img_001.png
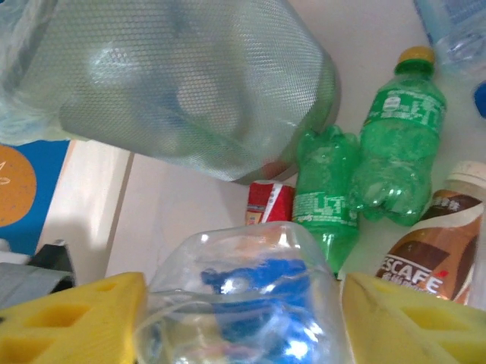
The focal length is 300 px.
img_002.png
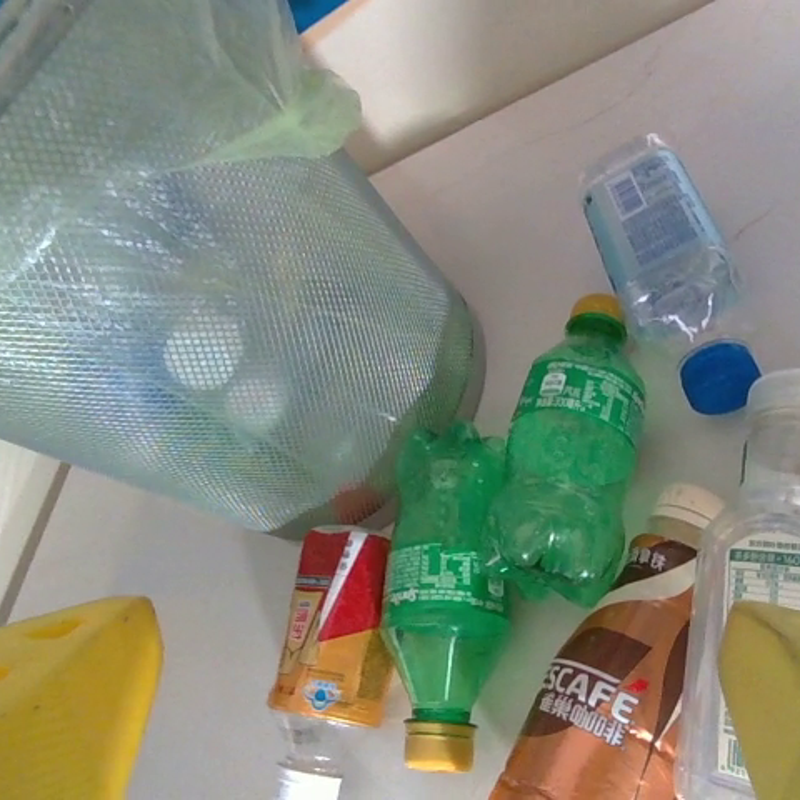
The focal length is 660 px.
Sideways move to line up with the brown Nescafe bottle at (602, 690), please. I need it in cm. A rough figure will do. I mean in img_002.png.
6 centimeters to the right
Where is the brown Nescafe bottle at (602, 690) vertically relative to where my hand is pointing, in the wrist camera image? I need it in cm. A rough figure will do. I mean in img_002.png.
12 centimeters down
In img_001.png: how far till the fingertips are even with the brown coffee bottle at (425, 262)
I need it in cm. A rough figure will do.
8 centimeters
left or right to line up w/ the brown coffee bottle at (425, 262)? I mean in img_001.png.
right
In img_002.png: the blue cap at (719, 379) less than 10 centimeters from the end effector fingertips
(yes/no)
no
